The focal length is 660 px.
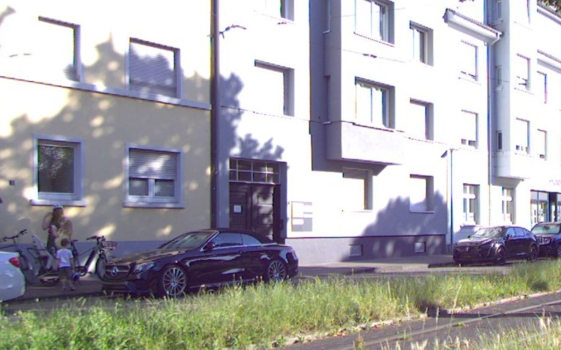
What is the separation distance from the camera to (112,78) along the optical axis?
1828cm

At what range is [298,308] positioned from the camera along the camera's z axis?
895 centimetres

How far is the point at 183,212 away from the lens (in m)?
19.5

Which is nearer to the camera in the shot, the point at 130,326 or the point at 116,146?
the point at 130,326

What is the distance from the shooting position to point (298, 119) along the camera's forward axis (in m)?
22.7

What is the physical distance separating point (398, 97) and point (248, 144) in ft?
23.6

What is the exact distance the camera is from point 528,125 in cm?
3338

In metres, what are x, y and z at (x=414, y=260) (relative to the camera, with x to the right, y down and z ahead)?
(4.97, 3.03, 23.95)

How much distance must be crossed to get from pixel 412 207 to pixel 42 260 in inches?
638

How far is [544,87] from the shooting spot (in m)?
36.8

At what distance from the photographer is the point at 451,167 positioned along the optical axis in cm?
2934

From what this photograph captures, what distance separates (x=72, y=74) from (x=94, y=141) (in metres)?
1.70

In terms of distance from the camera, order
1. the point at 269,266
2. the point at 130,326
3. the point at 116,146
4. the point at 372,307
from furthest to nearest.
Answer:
the point at 116,146 > the point at 269,266 > the point at 372,307 > the point at 130,326

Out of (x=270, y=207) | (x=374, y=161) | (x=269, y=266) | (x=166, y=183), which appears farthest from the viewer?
(x=374, y=161)

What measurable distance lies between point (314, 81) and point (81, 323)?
17237 millimetres

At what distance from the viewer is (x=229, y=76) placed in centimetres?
2079

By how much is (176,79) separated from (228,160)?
278 cm

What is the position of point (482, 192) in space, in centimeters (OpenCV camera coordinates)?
(981, 80, 3122)

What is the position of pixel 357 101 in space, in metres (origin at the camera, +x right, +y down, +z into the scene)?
(2.83, -2.58, 24.06)

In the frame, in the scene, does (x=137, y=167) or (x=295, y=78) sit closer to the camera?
(x=137, y=167)

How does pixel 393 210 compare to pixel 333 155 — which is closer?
pixel 333 155

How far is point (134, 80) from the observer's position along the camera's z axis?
18.9 metres

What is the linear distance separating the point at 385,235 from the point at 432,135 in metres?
5.38
